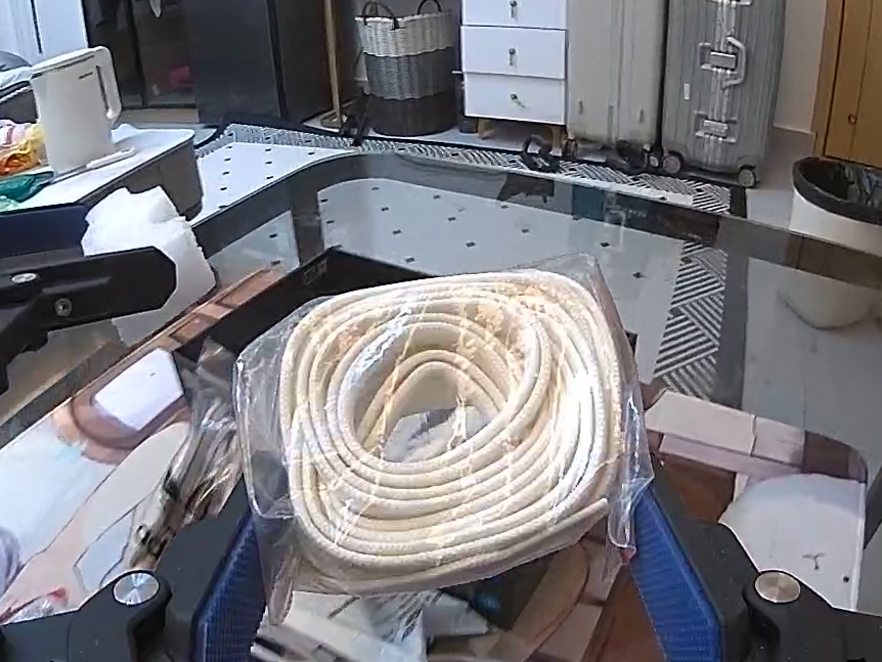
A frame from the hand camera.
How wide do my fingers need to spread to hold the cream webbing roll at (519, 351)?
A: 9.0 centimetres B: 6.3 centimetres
B
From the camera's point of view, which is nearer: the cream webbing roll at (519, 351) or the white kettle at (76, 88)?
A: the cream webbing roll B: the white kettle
A
